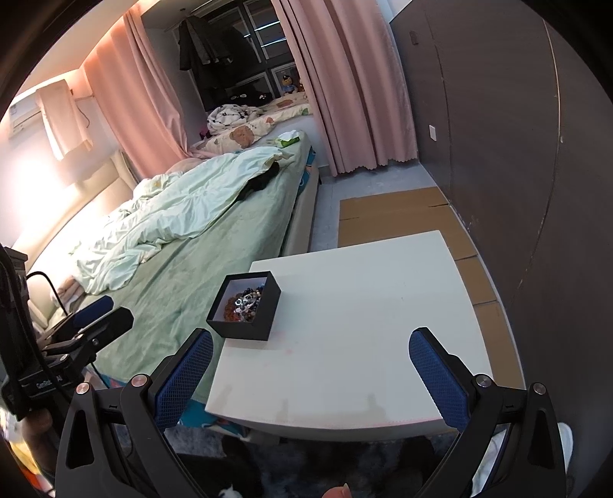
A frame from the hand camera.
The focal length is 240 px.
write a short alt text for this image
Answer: a gripper's view of a white table in a bedroom with an open box of small items on it.
If I'm looking through this camera, how far away is the point at x=149, y=320? No need to be exact. Use a full sentence.
Answer: Relative to the camera, the point at x=149, y=320 sits at a depth of 52 centimetres.
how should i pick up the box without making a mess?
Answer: keep it level and grip it gently by its sides, since it's open and the small things inside could spill out.
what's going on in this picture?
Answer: it's a wide-angle view of a bedroom from a gripper, with a white table holding a dark open box of small items, next to an unmade bed with pale green bedding and pink curtains.
distance from camera to the point at x=243, y=305? No need to be exact. Use a full sentence.
Answer: The photo places the point at x=243, y=305 at a depth of 42 centimetres.
